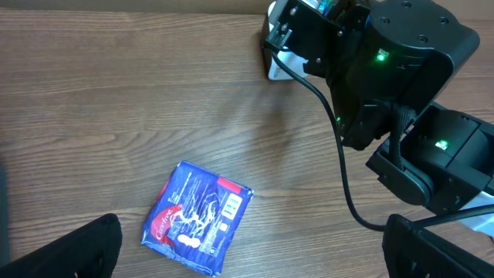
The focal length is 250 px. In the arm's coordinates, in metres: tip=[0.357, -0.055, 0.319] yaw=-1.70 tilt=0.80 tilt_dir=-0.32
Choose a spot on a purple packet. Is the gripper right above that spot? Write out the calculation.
Purple packet: pixel (193, 221)
Going straight down, the gripper lands at: (210, 225)
Offset right in the image ~ -0.022 m
Offset up in the image ~ 0.006 m
Image right, in the arm's axes = (cos(yaw), sin(yaw)) = (cos(-1.70), sin(-1.70)) = (-0.129, -0.992)
Image up, in the arm's axes = (-sin(yaw), cos(yaw)) = (0.992, -0.129)
Move = offset right * image right + offset up * image up = -0.022 * (-0.129, -0.992) + 0.006 * (0.992, -0.129) = (0.009, 0.021) m
Target = tip + move = (0.357, -0.055) + (0.009, 0.021) = (0.366, -0.034) m
Distance to move = sqrt(0.009**2 + 0.021**2) = 0.023 m
Lined up (within 0.02 m)? 0.023 >= 0.02, so no
